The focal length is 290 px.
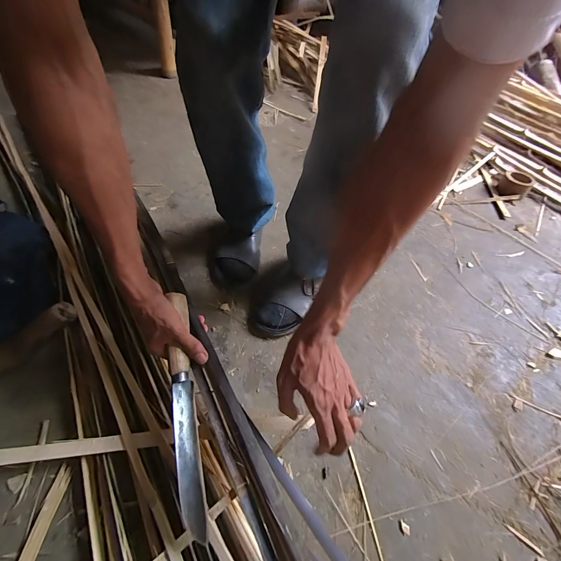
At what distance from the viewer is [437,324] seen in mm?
659

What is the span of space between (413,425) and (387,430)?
0.166 ft

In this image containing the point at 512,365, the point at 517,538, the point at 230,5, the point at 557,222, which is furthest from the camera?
the point at 557,222

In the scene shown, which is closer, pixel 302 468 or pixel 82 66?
pixel 82 66

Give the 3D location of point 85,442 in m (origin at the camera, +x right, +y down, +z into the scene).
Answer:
(-0.287, 0.236, 0.424)

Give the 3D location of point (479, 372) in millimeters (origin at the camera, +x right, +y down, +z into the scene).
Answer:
(383, 179, 593)

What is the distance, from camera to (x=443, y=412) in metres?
0.545

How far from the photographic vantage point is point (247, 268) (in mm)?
676

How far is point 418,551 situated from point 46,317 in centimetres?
67.8

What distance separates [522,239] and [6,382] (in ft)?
4.025

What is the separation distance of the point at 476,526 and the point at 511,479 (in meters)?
0.099

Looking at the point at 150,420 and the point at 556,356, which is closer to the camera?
the point at 150,420

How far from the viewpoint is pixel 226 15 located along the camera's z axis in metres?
0.302

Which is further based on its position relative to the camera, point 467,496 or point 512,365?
point 512,365

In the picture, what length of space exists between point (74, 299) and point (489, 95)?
68.0 cm

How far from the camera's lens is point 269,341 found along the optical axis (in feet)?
1.970

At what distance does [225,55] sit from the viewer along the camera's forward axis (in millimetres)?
322

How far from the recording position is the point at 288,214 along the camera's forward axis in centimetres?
52.7

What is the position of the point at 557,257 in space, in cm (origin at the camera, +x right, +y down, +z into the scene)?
(73.6, -6.2, 81.6)

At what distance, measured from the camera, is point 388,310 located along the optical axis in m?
0.666

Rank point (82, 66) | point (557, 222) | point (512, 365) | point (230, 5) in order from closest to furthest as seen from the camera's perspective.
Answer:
point (82, 66), point (230, 5), point (512, 365), point (557, 222)

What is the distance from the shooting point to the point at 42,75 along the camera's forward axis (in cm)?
22.4

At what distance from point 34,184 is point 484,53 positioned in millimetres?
1040
